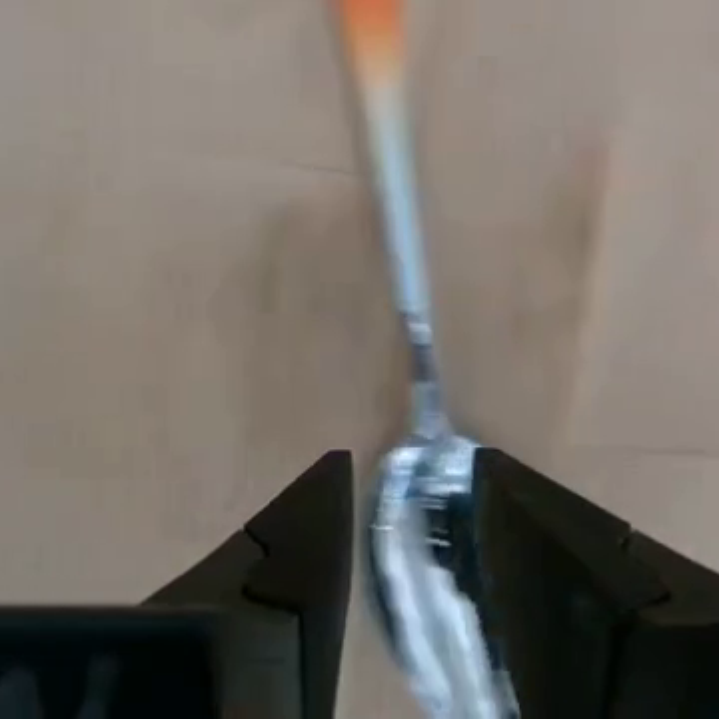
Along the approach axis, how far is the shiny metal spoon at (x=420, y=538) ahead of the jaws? 2.6 centimetres.
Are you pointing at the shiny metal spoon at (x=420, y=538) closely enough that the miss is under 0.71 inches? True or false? False.
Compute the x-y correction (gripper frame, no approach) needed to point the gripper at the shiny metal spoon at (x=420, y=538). 0.6 centimetres to the right and 3.2 centimetres down.
